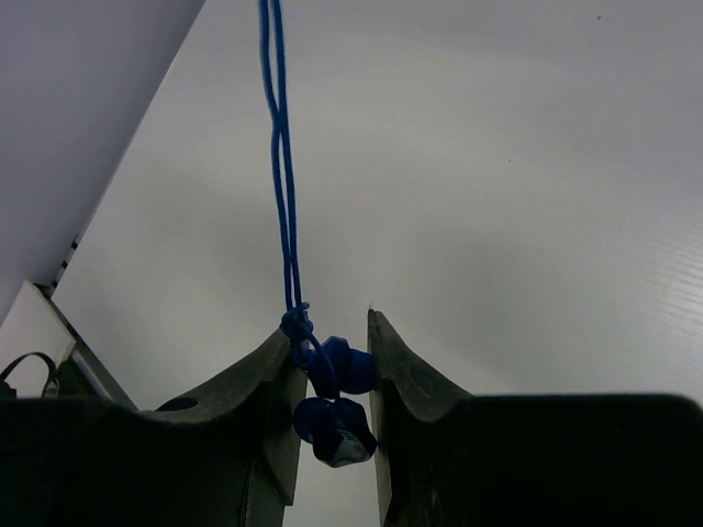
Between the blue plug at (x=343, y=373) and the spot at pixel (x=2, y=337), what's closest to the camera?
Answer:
The blue plug at (x=343, y=373)
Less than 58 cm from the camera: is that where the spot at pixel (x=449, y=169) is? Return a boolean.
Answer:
True
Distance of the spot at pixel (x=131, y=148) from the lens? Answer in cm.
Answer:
55.1 cm
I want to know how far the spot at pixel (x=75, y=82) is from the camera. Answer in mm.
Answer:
545 mm
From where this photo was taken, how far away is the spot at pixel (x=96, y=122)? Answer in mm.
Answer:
577 mm
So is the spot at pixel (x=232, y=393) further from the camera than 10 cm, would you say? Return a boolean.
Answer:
False
